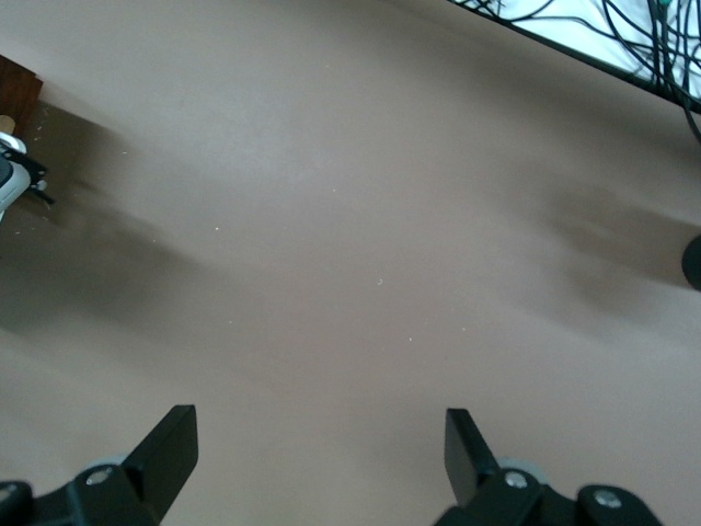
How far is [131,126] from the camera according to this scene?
66.0 cm

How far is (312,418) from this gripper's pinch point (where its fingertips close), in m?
0.536

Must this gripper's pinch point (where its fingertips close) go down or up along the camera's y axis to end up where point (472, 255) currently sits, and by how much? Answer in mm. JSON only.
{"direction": "up", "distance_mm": 73}

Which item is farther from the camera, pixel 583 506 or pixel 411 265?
pixel 411 265

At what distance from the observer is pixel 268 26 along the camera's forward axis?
2.132ft

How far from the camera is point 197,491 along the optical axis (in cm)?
67.5

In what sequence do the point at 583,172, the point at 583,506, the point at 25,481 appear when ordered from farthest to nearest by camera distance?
the point at 25,481, the point at 583,172, the point at 583,506

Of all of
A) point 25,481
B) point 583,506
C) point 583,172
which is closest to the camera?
point 583,506

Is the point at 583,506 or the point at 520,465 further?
the point at 520,465

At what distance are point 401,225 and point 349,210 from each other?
0.082 meters

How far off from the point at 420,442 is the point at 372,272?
276 millimetres

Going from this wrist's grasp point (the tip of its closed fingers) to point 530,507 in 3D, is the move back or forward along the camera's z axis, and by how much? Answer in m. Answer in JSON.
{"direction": "back", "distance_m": 0.069}

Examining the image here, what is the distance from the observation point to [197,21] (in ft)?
2.143

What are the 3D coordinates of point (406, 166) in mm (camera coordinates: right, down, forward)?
(82, -151, 649)

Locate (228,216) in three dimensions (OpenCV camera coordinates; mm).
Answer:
(-194, -75, 660)

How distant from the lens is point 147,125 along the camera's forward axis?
2.164 feet

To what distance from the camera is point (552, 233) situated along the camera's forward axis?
645 mm

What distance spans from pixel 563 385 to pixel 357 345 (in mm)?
325

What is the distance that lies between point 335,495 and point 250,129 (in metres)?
0.590

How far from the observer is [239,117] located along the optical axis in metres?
0.655

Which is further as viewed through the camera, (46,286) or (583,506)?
(46,286)

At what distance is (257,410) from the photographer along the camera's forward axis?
0.668 metres

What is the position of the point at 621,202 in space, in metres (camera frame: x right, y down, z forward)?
(0.409, -0.095, 0.641)

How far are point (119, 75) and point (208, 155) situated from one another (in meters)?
0.190

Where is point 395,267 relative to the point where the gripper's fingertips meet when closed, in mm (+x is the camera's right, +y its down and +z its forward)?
(76, -55, 490)

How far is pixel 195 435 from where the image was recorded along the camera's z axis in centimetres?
15.4

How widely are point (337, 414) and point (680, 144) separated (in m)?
0.668
